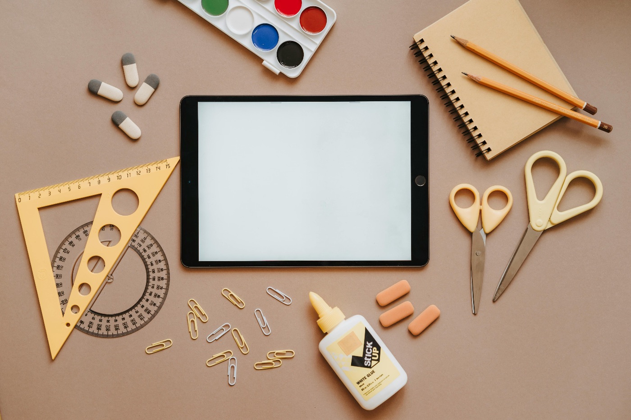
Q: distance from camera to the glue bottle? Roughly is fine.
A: 46 cm
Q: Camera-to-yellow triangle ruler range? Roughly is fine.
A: 49 cm
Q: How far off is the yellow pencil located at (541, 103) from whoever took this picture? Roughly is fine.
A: 47 cm
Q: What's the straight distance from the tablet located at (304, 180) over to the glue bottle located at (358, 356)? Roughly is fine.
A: 18 cm
